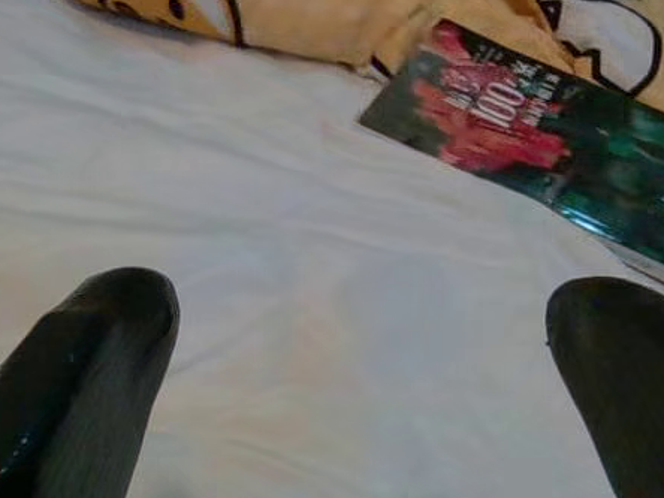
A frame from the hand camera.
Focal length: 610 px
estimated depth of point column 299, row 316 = 23 cm
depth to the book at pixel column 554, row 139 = 37 cm
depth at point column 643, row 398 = 8 cm
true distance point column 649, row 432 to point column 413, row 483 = 12 cm
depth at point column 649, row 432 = 8 cm
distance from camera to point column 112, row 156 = 28 cm
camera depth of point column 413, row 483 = 19 cm
